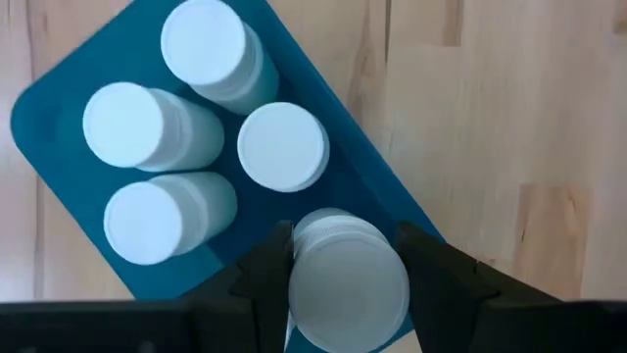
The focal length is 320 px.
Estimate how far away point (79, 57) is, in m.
0.138
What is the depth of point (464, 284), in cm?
6.4
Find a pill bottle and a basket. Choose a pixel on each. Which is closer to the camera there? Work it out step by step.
Pill bottle: pixel (349, 279), depth ≈ 8.8 cm
Basket: pixel (54, 103), depth ≈ 14.1 cm
Compare the depths: 8.8 < 14.1
Closer: pill bottle
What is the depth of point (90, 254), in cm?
21.1
